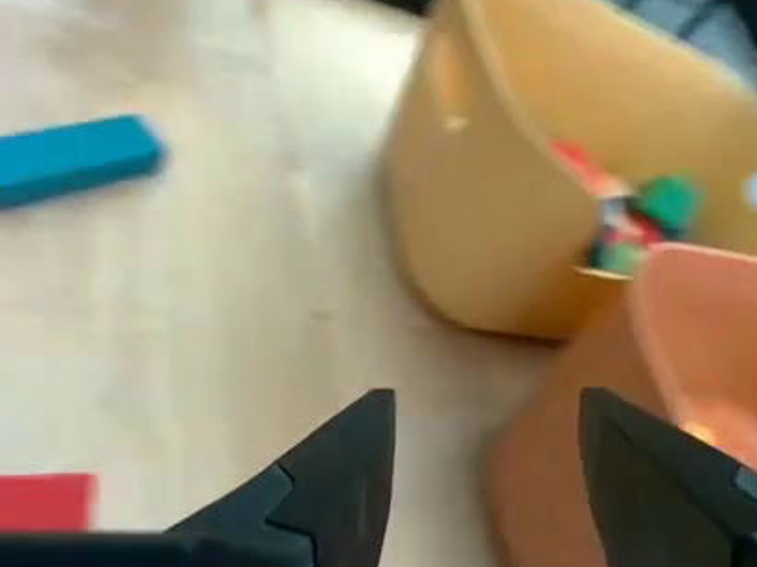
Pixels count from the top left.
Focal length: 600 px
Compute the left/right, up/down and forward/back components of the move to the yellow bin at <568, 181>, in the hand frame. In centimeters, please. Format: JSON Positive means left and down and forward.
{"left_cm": -3.9, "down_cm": -2.1, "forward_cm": 12.6}
